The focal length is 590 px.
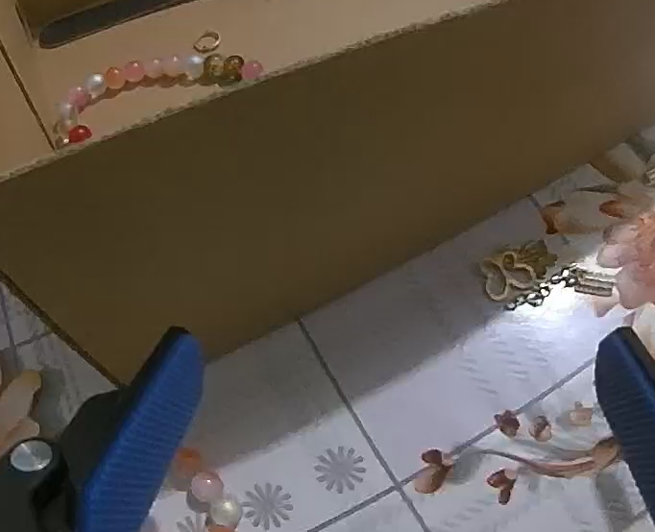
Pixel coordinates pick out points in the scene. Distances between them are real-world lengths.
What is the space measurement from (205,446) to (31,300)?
0.083 m

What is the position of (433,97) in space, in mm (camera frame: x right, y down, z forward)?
(23, -37, 126)

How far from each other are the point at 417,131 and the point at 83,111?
0.173 meters

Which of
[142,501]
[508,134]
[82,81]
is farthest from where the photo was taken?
[82,81]

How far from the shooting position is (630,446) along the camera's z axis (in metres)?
0.095

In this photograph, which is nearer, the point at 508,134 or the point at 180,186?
the point at 180,186

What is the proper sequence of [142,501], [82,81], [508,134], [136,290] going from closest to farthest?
1. [142,501]
2. [136,290]
3. [508,134]
4. [82,81]

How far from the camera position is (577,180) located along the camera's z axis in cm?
22.4

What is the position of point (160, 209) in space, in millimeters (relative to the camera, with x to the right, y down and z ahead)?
(-33, -10, 113)

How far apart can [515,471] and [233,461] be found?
0.088m

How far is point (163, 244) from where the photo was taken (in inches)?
4.88

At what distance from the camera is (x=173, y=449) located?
10.6cm

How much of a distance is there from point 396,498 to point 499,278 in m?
0.086

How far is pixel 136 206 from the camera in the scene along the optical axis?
0.109m

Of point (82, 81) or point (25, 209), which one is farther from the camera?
point (82, 81)

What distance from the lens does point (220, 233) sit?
0.431ft

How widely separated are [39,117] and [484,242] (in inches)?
7.13

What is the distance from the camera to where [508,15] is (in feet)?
0.367

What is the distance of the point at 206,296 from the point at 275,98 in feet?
0.220

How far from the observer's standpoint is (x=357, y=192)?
0.146 metres

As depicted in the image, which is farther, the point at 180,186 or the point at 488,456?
the point at 488,456

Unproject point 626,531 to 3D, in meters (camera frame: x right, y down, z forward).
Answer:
(0.093, 0.090, 0.161)

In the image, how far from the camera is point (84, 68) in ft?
0.844
